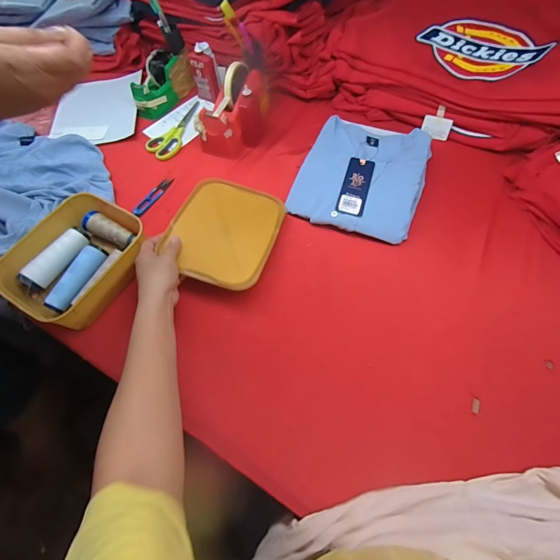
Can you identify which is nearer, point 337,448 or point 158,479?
point 158,479

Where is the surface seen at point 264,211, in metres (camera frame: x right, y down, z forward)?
(-0.027, -0.121, 0.561)

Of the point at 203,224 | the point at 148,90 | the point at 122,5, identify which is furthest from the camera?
the point at 122,5

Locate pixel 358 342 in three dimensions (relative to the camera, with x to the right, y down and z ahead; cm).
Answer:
(12.2, 9.4, 52.5)

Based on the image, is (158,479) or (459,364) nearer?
(158,479)

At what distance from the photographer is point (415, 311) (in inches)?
20.30

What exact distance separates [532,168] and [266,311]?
505mm

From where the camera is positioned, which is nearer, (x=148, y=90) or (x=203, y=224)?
(x=203, y=224)

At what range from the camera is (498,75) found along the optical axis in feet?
1.893

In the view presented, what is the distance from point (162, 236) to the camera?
0.520 m

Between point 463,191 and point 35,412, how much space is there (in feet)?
3.754

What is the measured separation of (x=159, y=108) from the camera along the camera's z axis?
28.39 inches

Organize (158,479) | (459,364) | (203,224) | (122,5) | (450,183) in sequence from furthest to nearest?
1. (122,5)
2. (450,183)
3. (203,224)
4. (459,364)
5. (158,479)

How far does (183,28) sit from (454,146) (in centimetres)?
66.6

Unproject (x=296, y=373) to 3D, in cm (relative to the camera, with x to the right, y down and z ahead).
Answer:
(2.5, 13.8, 50.9)

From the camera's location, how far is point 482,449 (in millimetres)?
432

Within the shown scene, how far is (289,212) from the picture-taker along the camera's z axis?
0.577 m

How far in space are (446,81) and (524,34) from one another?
16.2 cm

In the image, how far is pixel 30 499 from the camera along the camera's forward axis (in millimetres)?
1102

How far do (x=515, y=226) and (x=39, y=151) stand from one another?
2.990 feet

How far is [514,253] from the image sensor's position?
1.724 feet

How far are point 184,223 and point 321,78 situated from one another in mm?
442

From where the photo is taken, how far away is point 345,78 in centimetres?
65.6
